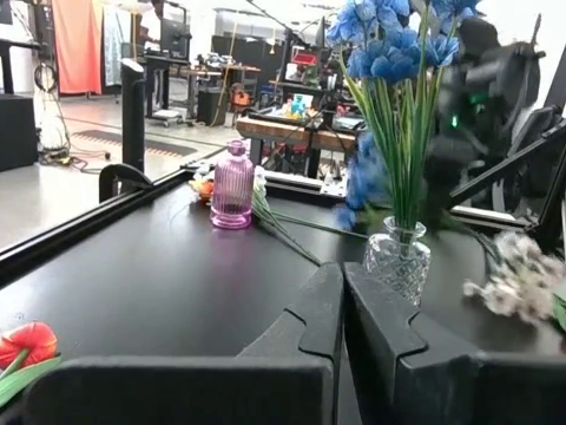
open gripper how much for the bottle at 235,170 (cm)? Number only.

5.9

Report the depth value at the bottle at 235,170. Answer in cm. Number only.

57.7

